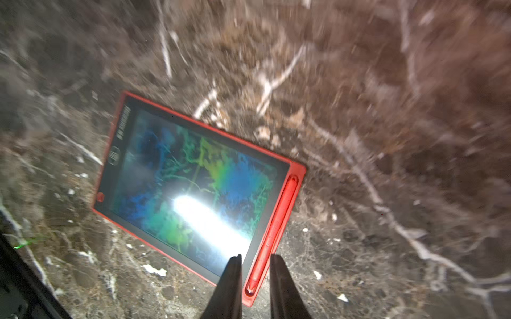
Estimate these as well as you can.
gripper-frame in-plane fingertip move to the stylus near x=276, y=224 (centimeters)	2 right, 4 down
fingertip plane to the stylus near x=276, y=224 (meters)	0.06
